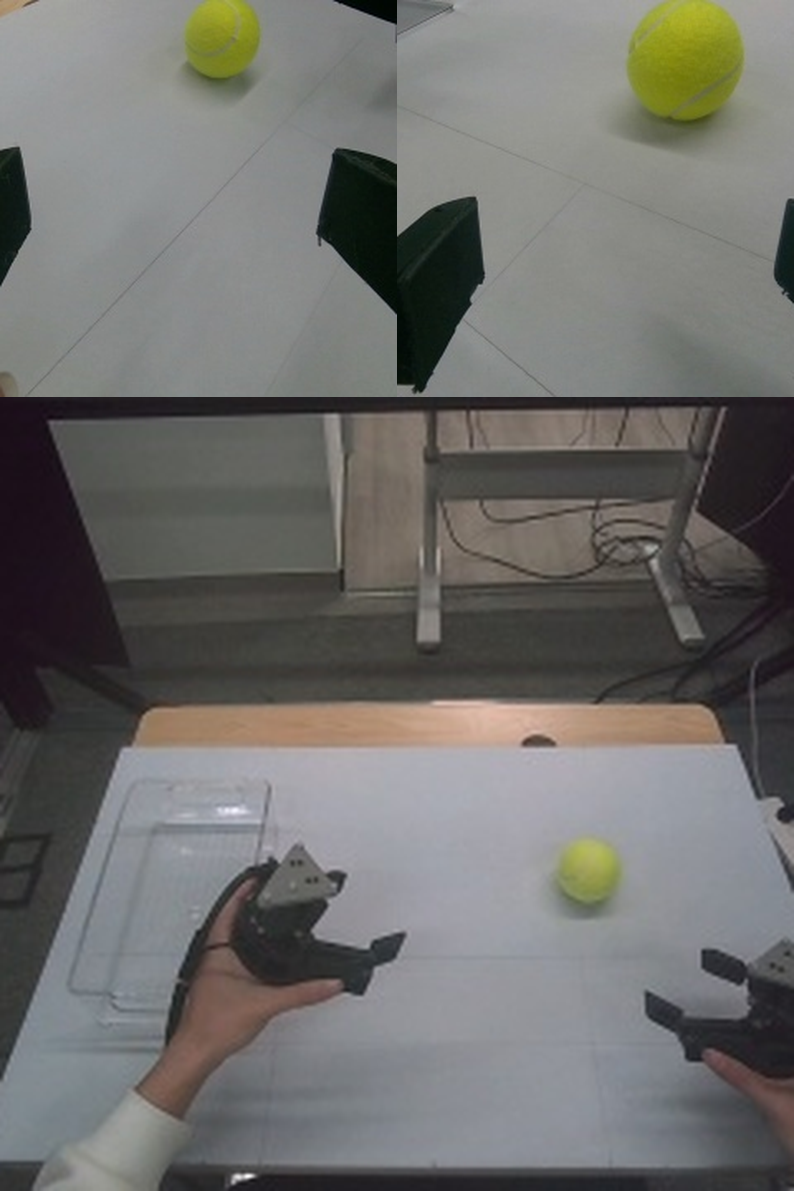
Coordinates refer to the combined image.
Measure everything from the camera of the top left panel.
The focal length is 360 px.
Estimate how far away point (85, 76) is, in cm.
32.6
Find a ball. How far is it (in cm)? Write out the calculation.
Position in the image: (222, 39)
Edges: (184, 39), (259, 39)
Size in the image = 259 - 184 = 75 px
Real size ≈ 6.2 cm
Depth = focal length · real size / size in the image = 360 · 6.2 / 75 = 29.8 cm
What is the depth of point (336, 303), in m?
0.217
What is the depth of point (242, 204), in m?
0.255
